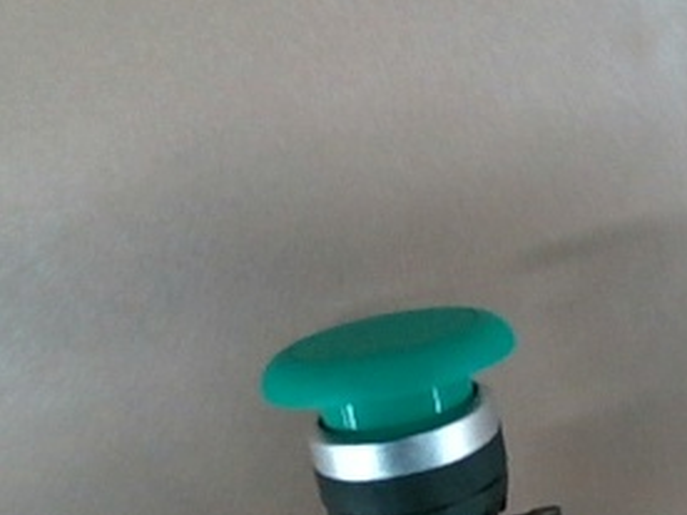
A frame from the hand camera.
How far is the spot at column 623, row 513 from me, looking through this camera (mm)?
Its depth is about 195mm.
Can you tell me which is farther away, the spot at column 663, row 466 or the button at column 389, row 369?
the spot at column 663, row 466
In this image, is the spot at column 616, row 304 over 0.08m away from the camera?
Yep.
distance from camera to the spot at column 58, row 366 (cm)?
It's about 21.9cm away.
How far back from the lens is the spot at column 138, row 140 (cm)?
Somewhere near 20.8cm.
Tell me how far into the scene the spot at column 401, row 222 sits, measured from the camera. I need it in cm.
19.8cm.
